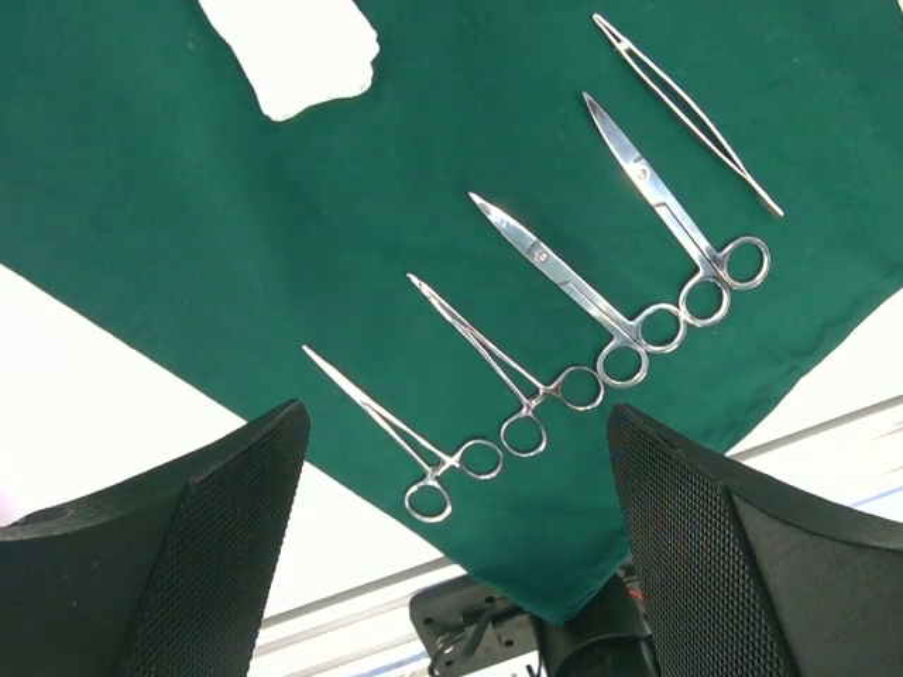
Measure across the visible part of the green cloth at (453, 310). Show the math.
Physical span ≈ 40.9 cm
Endpoints: (79, 310), (871, 310)
Span in the image = 871 - 79 = 792 px
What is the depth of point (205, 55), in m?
0.225
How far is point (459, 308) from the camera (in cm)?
27.7
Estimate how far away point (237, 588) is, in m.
0.104
